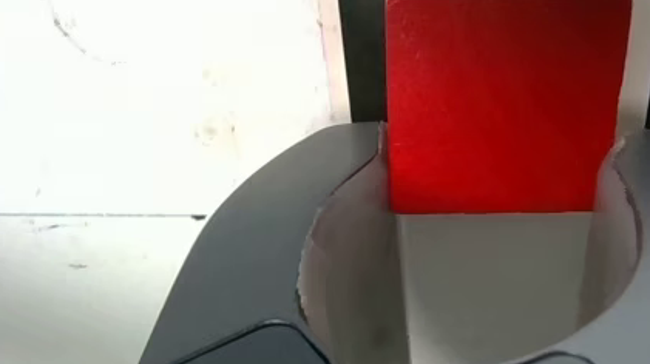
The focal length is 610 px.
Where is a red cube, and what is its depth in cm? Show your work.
Location: (504, 57)
Opposite edges: (388, 91), (618, 91)
Size in the image = 618 - 388 = 230 px
Actual size ≈ 4.4 cm
Depth = focal length * actual size / size in the image = 610 * 4.4 / 230 = 11.7 cm
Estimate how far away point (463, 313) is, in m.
0.194
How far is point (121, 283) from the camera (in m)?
0.208
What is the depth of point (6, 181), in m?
0.190
